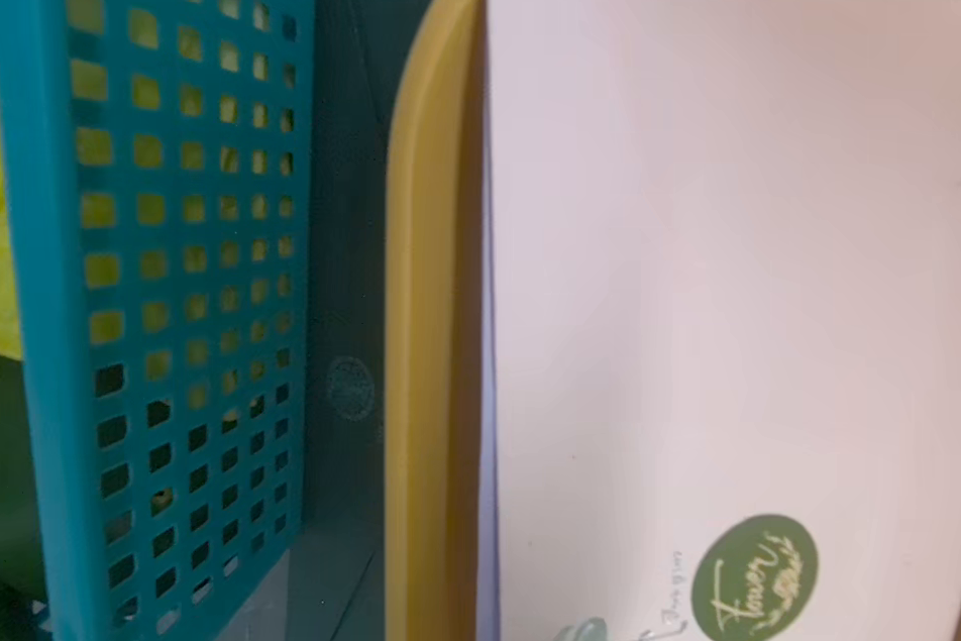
The green seal near [756, 571] measures 30 millimeters across.
The camera is separated from the green seal near [756, 571] by 146 millimeters.
